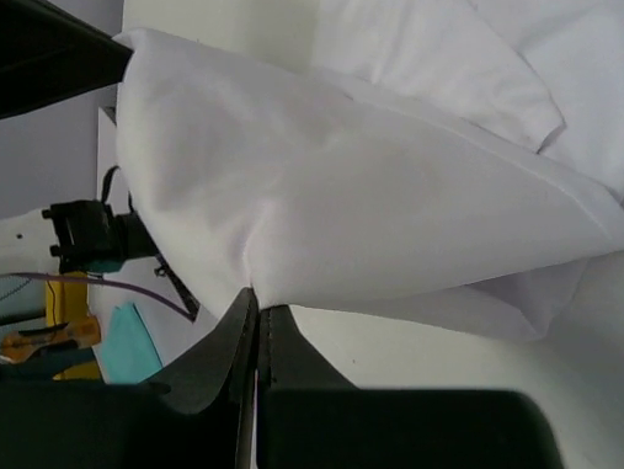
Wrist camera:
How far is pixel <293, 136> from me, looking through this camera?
Around 22.6 centimeters.

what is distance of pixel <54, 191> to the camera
Around 84.0 centimeters.

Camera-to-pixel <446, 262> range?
Around 18.1 centimeters.

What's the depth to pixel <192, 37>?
Around 53.6 centimeters.

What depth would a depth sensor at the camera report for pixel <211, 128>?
Around 22.6 centimeters.

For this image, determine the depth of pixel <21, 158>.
Around 77.4 centimeters.

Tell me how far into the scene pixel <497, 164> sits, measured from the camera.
Around 23.8 centimeters.

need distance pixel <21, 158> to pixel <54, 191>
Around 8.6 centimeters.

